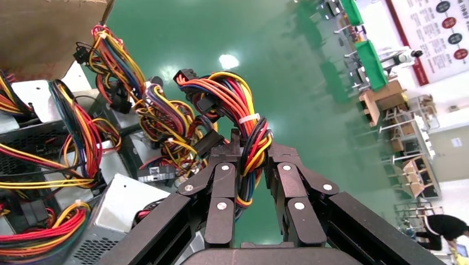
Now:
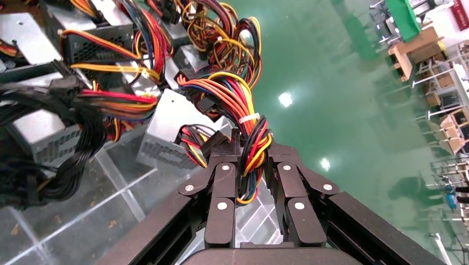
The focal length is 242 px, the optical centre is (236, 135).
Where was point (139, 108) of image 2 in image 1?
[47, 247]
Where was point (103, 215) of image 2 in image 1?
out of view
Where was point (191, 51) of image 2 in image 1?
[142, 139]
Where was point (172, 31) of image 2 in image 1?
[122, 118]
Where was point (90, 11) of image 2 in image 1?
[13, 109]
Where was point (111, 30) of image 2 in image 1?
[41, 127]
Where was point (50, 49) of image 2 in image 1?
out of view
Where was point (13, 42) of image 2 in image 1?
out of view
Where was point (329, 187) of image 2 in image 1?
on the gripper
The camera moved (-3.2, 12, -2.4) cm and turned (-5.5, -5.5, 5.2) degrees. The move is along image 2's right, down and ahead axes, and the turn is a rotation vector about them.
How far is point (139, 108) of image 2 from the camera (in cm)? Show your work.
Match in image 1: (47, 247)
Lens distortion: small
Without the rotation = (47, 247) rotated by (5.5, 5.5, -5.2) degrees = (97, 228)
Shift in y = 228 - 108 = 120 px
Pixels from centre = 228 - 135 = 93 px
Depth = (focal length * move down - pixels from centre * move ahead) / shift = (242 * 12 - 93 * (-2.4)) / 120 = (2904 - (-223.2)) / 120 = 3127.2 / 120 = 26.1 cm
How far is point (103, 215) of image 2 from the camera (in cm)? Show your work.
Match in image 1: out of view, so can't triangulate
Depth ~ 37.2 cm
